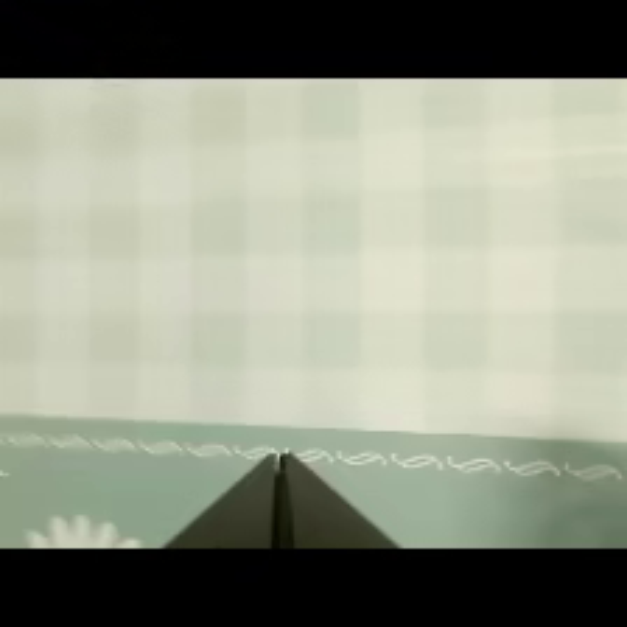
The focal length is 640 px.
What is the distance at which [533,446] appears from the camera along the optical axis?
41.9cm

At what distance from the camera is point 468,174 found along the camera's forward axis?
16.77 inches

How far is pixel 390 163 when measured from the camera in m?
0.439

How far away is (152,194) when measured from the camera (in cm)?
47.9

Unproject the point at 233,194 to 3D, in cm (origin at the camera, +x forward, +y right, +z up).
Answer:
(46.4, -2.8, 11.2)

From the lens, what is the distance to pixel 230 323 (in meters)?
0.469

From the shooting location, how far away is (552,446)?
16.38 inches

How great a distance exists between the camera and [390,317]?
0.438 m

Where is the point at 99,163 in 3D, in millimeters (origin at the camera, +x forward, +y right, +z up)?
(488, -131, 141)

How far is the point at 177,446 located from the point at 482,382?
0.222 meters

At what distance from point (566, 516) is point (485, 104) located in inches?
10.69

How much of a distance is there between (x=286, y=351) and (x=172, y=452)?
0.117 meters

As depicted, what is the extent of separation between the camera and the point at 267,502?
0.157 metres

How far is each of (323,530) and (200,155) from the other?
0.383 meters

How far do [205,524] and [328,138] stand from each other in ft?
1.190

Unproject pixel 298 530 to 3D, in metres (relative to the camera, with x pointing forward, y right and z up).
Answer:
(0.154, 0.006, -0.044)

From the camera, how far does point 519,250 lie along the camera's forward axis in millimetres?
418

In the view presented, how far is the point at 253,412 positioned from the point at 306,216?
0.145 m
